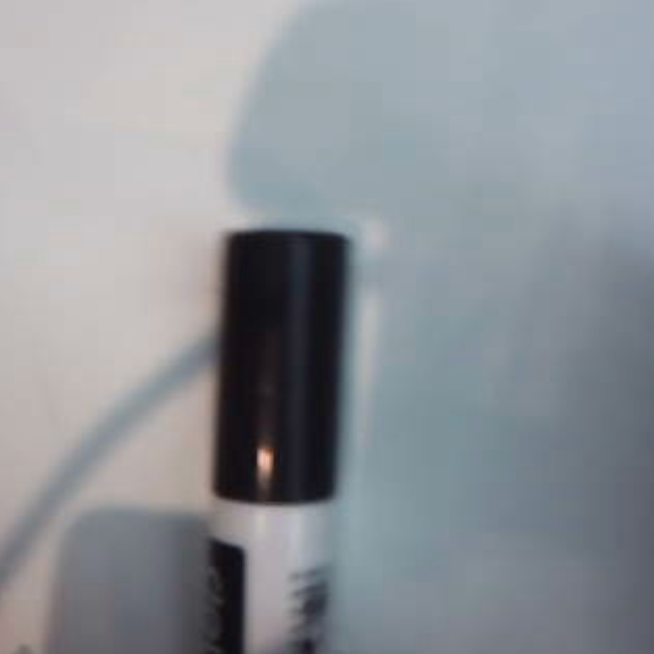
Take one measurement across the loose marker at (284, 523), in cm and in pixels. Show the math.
Real size ≈ 1.4 cm
Endpoints: (209, 522), (330, 525)
Size in the image = √((330 − 209)² + (525 − 522)²) = 121 px
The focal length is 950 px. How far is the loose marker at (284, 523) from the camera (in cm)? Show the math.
Distance from the camera = focal length × real size ÷ size in the image = 950 × 1.4 ÷ 121 = 11.0 cm
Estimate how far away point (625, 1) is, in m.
0.112
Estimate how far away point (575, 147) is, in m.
0.114
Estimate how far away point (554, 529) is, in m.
0.114
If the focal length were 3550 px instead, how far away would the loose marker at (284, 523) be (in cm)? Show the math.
Distance from the camera = focal length × real size ÷ size in the image = 3550 × 1.4 ÷ 121 = 41.1 cm
